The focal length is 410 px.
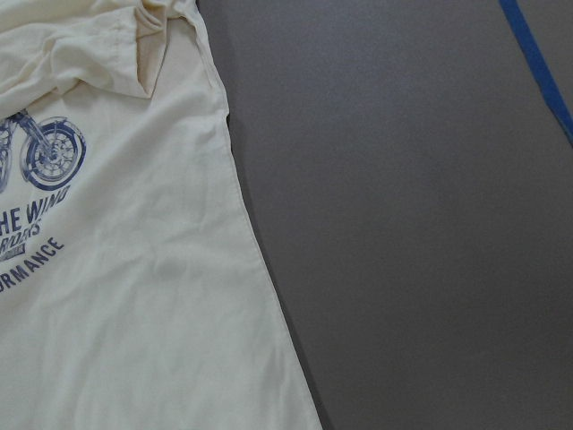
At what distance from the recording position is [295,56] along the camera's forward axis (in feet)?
0.94

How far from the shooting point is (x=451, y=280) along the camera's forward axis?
24.3cm

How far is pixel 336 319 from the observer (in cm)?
25.0

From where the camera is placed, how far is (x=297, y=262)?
26.0 cm

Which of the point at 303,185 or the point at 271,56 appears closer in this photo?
the point at 303,185

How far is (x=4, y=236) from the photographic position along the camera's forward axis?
0.945 feet

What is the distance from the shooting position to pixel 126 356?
0.26 m

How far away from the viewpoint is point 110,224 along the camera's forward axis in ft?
0.92

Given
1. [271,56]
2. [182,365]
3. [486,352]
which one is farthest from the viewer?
[271,56]

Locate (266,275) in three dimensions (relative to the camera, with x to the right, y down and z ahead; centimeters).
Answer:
(-1.3, 3.9, 26.1)

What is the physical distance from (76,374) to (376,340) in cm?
19.2

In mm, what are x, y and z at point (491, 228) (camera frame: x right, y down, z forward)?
(121, 9, 244)

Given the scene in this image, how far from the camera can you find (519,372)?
0.23m

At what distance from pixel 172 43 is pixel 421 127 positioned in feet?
0.62

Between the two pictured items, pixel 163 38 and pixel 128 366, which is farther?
pixel 163 38

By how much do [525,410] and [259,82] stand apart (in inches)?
10.07

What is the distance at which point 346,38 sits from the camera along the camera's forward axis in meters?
0.28

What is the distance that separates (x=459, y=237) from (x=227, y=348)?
15.6 cm

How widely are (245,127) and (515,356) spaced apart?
215 millimetres

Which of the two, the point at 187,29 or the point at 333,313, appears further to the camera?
the point at 187,29

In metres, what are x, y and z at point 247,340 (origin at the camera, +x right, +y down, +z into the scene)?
(-0.024, 0.078, 0.254)

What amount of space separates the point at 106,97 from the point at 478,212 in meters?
0.27

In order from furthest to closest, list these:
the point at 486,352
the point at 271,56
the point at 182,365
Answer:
the point at 271,56
the point at 182,365
the point at 486,352
